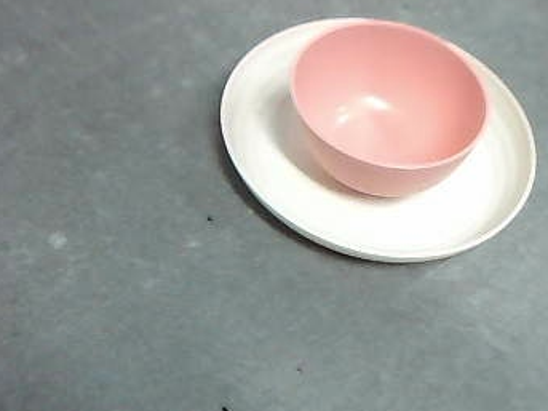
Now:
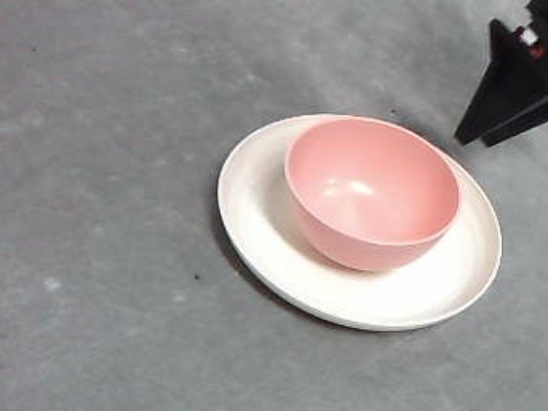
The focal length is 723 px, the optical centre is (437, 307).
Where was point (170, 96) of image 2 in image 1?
[159, 15]
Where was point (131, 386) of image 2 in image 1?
[153, 343]
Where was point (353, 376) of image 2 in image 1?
[385, 313]
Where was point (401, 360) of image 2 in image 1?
[435, 291]
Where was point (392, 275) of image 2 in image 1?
[417, 198]
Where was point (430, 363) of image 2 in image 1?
[466, 292]
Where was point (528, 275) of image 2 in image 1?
out of view
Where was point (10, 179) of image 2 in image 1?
out of view
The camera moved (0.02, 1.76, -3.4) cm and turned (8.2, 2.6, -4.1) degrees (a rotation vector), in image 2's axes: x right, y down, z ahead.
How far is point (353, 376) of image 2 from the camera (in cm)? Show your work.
Same point in image 1: (385, 313)
Lens distortion: small
Corrected for the turn = (385, 313) rotated by (-8.2, -2.6, 4.1) degrees = (347, 412)
Shift in y = 412 - 376 = 36 px
Pixels from centre = 412 - 307 = 105 px
Depth = (focal length * move down - pixels from centre * move ahead) / shift = (723 * 1.76 - 105 * (-3.4)) / 36 = (1272.48 - (-357)) / 36 = 1629.48 / 36 = 45.3 cm
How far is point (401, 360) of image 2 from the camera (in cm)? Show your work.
Same point in image 1: (435, 291)
Lens distortion: small
Corrected for the turn = (435, 291) rotated by (-8.2, -2.6, 4.1) degrees = (399, 394)
Shift in y = 394 - 360 = 34 px
Pixels from centre = 394 - 307 = 87 px
Depth = (focal length * move down - pixels from centre * move ahead) / shift = (723 * 1.76 - 87 * (-3.4)) / 34 = (1272.48 - (-295.8)) / 34 = 1568.28 / 34 = 46.1 cm
